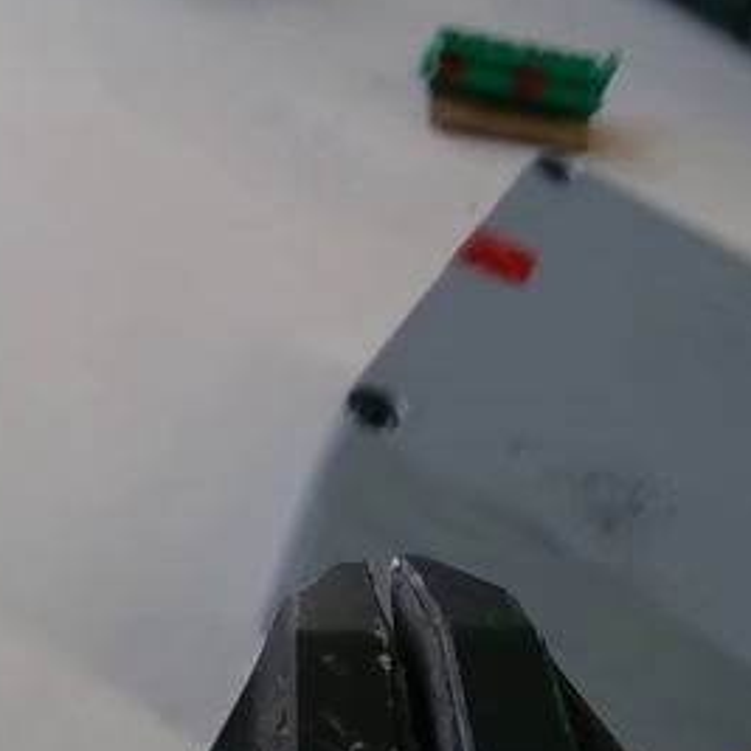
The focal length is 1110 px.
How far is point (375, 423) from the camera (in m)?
0.147
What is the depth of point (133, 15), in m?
0.282
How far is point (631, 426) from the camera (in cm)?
15.2
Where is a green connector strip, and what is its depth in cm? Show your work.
Pixel: (482, 68)
Edge pixels: (426, 60), (607, 89)
Span in pixels = √((607 − 426)² + (89 − 60)²) = 183 px
Real span ≈ 4.7 cm
Distance = focal length × real span ÷ span in pixels = 1110 × 4.7 ÷ 183 = 28.5 cm
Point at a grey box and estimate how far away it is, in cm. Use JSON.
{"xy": [614, 420], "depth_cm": 15.2}
